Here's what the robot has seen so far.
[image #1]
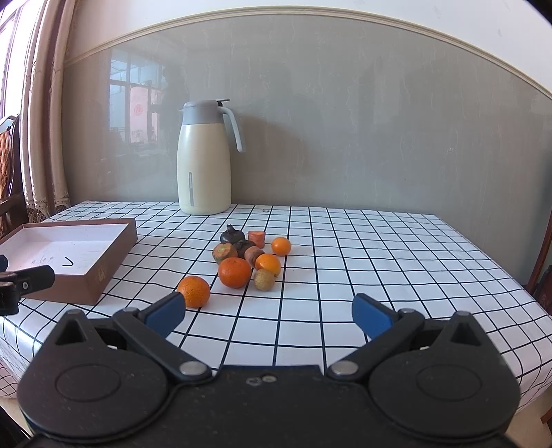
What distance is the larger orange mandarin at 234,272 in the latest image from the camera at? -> approx. 32.7 cm
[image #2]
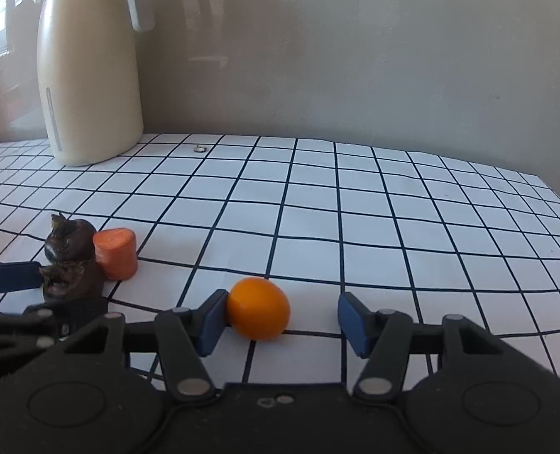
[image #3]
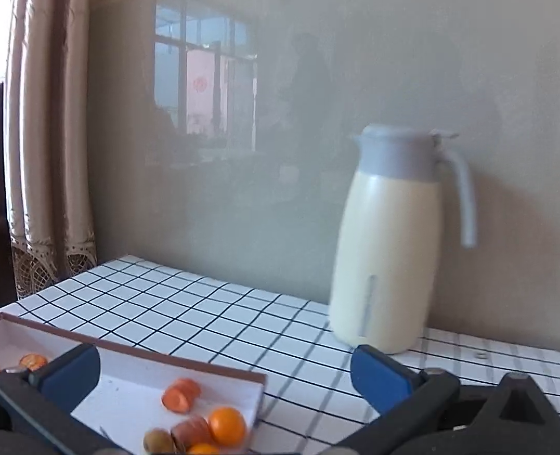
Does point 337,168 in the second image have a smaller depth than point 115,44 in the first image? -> yes
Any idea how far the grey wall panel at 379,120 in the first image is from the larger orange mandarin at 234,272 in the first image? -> approx. 55.8 cm
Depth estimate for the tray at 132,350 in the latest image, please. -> approx. 36.3 cm
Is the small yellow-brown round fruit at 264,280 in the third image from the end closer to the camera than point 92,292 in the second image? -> no
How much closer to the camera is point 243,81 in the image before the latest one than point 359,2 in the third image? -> 14.1 cm
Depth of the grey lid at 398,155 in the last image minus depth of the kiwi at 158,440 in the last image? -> approx. 15.5 cm
